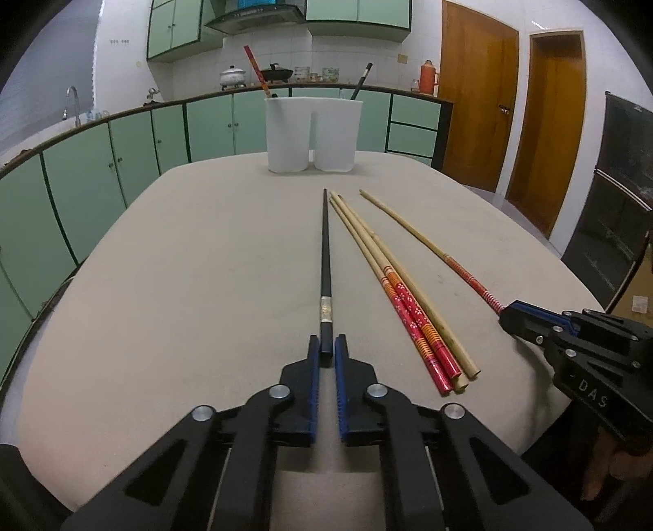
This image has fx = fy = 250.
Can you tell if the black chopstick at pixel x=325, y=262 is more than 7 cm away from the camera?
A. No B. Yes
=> B
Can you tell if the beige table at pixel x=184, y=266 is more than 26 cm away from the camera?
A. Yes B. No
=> B
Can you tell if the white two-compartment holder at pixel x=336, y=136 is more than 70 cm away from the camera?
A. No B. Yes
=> A
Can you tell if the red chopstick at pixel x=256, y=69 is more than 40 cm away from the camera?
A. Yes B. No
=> B
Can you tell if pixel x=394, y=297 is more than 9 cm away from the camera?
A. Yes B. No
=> A
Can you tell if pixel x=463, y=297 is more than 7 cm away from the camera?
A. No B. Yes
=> B
